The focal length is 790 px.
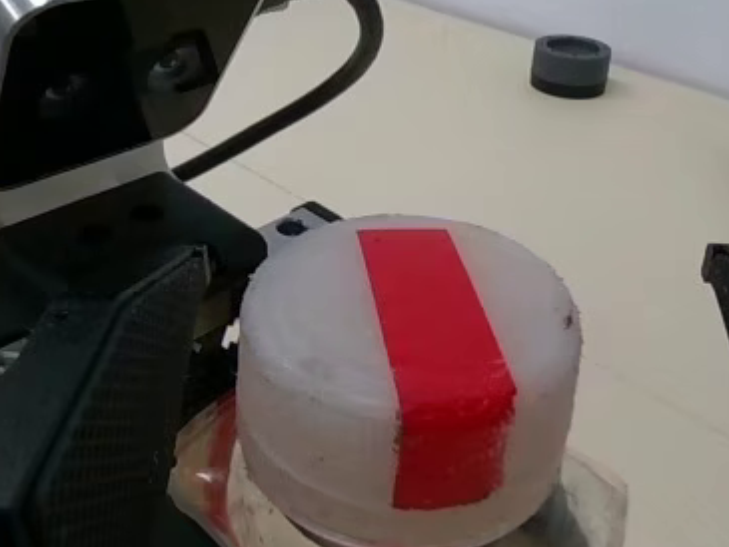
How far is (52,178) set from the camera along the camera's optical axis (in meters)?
0.14

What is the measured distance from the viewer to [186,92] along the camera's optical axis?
0.13m

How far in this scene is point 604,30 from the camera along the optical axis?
0.67 metres

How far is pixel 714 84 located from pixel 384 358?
0.62 metres

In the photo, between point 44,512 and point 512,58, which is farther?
point 512,58

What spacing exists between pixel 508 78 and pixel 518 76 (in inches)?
0.43

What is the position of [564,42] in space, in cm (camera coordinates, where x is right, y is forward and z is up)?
(16.3, 62.4, 18.7)

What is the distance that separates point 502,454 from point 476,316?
0.02 meters

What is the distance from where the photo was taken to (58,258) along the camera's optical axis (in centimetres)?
14.2

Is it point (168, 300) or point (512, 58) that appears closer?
point (168, 300)

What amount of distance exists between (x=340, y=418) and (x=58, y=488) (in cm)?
3.2

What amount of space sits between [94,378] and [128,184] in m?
0.10

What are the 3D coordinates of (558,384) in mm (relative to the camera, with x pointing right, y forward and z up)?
(22, 92, -13)

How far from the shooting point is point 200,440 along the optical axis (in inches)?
5.18

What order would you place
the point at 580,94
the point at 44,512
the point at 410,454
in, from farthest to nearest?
the point at 580,94, the point at 410,454, the point at 44,512

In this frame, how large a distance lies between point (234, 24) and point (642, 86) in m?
0.57

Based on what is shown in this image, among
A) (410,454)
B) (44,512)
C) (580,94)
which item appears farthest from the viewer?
(580,94)

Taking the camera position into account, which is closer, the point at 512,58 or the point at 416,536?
the point at 416,536

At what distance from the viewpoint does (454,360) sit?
0.09 m

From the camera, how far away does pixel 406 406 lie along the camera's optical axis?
86 mm

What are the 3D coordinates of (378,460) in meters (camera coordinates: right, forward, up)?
(0.002, 0.088, -0.020)

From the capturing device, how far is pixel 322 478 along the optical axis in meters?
0.09

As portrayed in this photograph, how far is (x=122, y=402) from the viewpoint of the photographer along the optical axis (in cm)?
7.6
